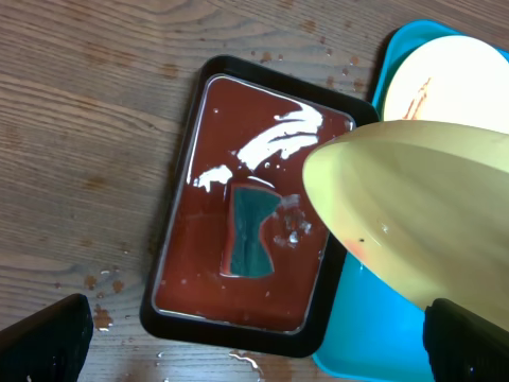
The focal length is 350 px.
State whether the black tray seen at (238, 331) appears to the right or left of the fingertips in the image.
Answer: left
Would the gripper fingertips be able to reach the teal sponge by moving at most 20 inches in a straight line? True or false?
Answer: true
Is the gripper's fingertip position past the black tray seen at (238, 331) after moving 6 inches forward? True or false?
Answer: false
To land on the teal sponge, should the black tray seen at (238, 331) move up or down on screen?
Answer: up
